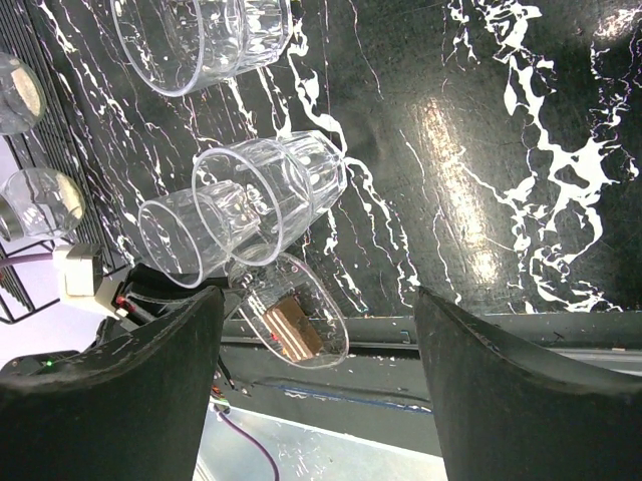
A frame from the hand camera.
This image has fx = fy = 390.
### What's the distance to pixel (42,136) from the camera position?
61.8 centimeters

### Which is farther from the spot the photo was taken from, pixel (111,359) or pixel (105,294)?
Pixel (105,294)

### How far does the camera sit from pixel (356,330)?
38.3 centimeters

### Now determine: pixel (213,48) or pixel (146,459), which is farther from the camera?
Pixel (213,48)

